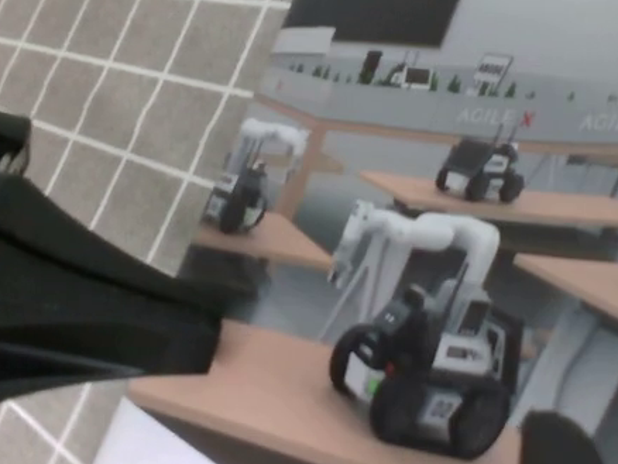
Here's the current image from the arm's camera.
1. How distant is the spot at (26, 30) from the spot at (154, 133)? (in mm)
157
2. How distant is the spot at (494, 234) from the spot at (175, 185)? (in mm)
161
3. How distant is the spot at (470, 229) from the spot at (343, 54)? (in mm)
75
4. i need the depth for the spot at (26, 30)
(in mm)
464
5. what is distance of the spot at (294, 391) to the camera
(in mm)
223
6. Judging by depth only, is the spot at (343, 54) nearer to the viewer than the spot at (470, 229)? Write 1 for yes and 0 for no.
0
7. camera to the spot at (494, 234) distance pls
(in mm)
202
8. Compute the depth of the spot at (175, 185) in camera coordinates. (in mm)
331
